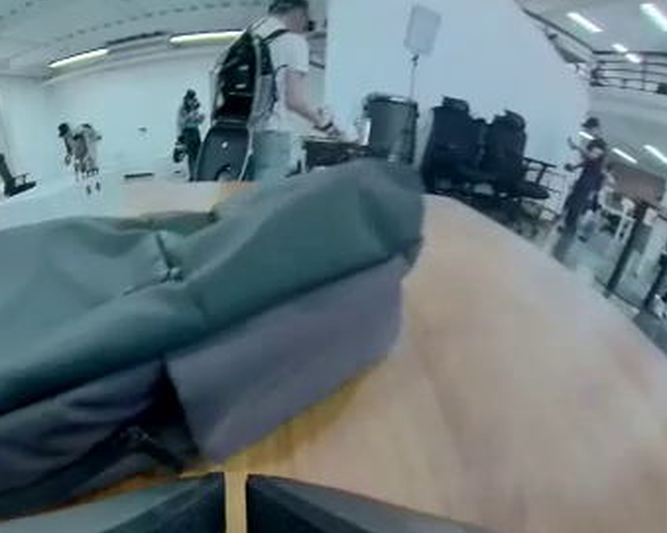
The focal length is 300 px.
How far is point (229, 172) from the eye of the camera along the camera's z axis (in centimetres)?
158.0

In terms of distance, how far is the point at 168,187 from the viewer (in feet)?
2.666

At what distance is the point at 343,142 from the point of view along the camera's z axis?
1.820m

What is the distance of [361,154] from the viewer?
6.045 ft

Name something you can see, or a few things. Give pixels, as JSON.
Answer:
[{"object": "bag", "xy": [152, 313]}]

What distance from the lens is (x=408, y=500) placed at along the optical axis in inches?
5.94

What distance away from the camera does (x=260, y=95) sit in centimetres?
142.9

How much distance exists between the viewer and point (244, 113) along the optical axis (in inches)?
59.05
